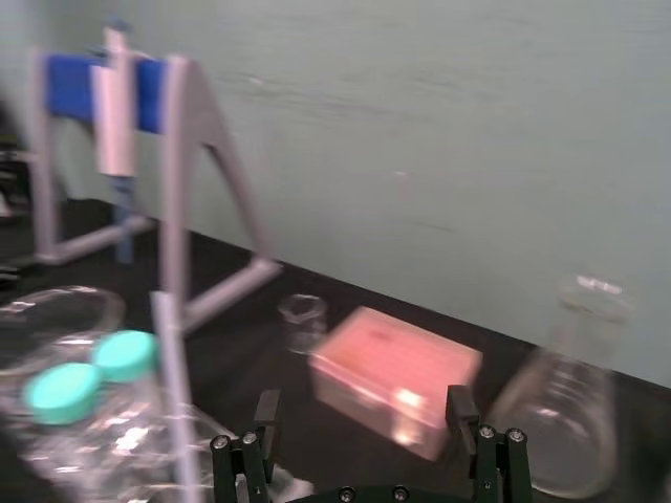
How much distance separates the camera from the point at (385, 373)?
333 mm
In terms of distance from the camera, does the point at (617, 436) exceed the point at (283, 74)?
no
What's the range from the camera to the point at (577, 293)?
254 mm
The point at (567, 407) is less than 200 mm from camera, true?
no
